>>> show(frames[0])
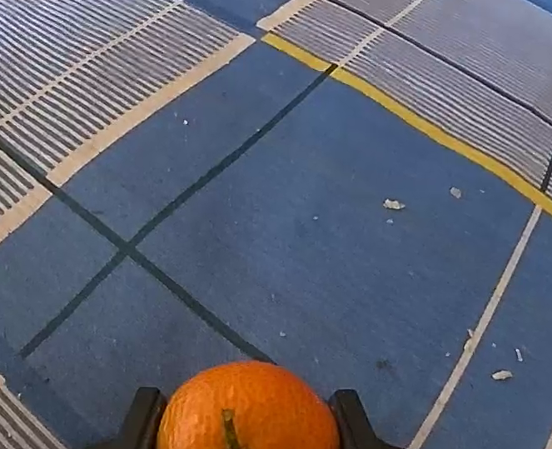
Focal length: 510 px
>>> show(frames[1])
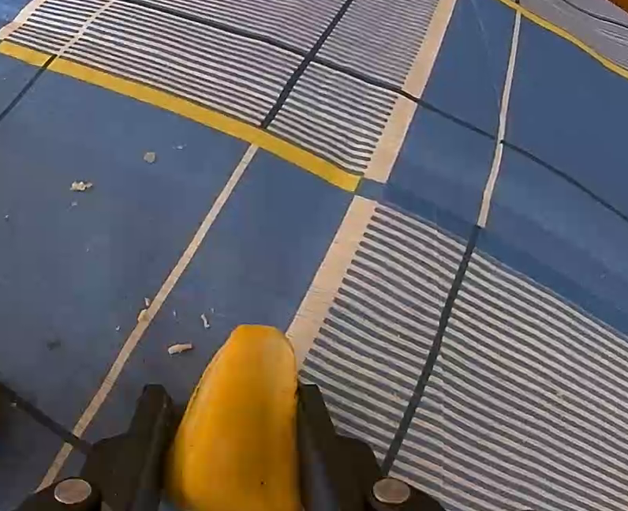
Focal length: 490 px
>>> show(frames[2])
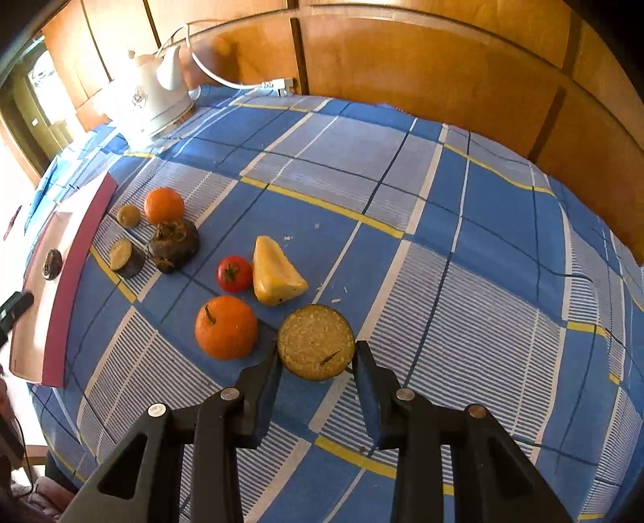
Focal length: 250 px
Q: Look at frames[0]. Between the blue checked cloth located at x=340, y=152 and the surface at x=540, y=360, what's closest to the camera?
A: Looks like the surface at x=540, y=360.
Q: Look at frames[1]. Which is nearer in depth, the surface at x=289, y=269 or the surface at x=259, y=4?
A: The surface at x=289, y=269, by the look of it.
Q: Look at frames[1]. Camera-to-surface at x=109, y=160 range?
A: I'd say 14.7cm.
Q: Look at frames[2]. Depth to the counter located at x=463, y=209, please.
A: About 19.1cm.
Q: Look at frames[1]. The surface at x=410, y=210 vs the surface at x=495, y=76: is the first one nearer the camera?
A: Yes
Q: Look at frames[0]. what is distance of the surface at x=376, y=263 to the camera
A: It's about 15.1cm away.
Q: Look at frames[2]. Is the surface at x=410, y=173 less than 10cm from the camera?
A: No
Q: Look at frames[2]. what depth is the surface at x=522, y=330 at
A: Roughly 14.0cm from the viewpoint.
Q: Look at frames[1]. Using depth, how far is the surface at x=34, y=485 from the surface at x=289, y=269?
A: It's about 9.3cm.
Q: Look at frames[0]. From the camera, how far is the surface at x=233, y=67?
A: It's 19.4cm away.
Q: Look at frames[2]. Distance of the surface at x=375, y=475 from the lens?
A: Somewhere near 10.9cm.
